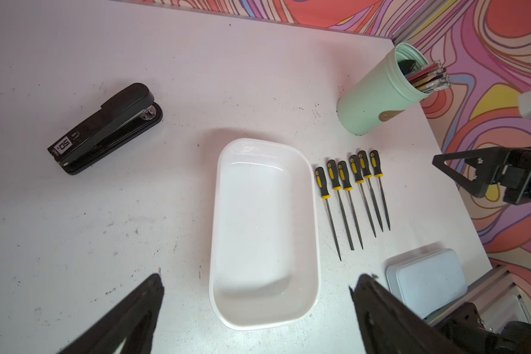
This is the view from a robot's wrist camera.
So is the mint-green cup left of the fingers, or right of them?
right
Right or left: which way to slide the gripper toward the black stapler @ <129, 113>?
left
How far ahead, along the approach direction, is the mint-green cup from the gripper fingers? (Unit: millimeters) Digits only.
349
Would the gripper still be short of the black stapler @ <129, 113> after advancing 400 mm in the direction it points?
no
